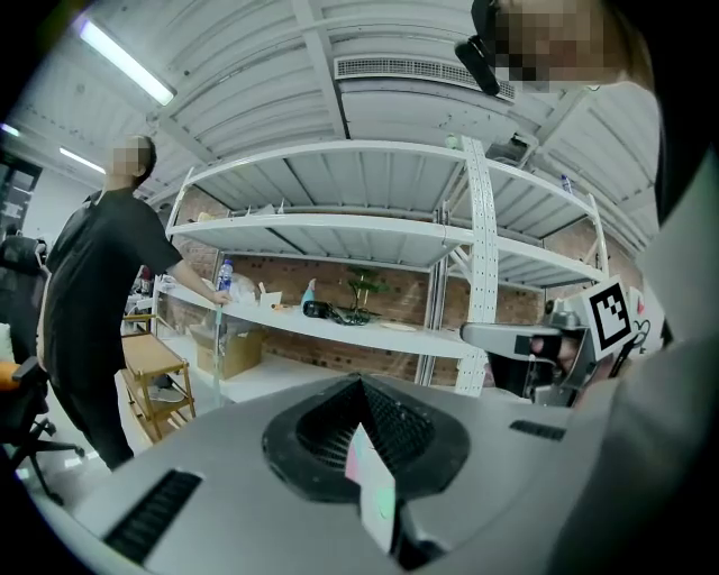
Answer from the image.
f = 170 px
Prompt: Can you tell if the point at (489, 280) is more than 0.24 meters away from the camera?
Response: Yes

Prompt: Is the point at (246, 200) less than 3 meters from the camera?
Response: Yes

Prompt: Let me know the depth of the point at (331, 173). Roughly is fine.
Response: 0.90 meters

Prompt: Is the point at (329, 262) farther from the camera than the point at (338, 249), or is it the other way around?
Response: The point at (329, 262)

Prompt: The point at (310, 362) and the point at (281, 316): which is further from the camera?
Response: The point at (310, 362)

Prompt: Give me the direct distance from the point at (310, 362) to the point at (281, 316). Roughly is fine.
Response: 0.79 meters

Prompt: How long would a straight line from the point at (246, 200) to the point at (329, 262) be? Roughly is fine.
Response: 0.97 meters

